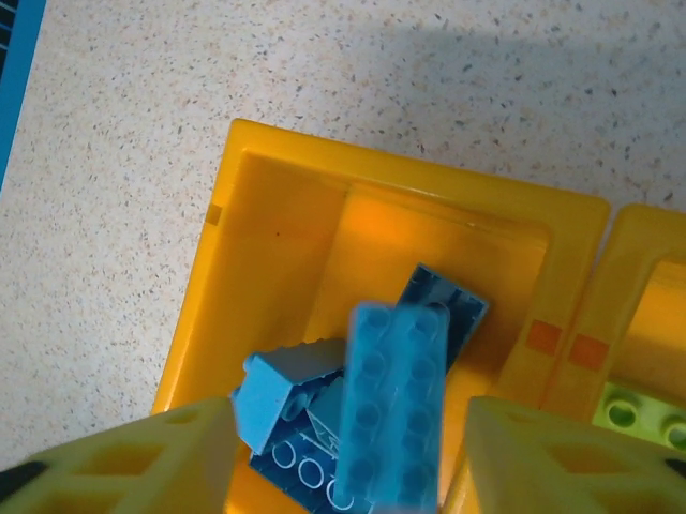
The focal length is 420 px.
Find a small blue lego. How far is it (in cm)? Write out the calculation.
Location: (391, 417)
Edges: (343, 403), (442, 410)
Size in pixels = √((442 - 343)² + (410 - 403)²) = 99 px
Real size ≈ 2.9 cm
Depth = focal length · real size / size in pixels = 420 · 2.9 / 99 = 12.3 cm
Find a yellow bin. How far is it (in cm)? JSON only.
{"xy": [319, 225], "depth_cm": 19.6}
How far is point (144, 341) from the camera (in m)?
0.28
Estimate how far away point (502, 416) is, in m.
0.08
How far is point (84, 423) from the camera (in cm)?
30.8
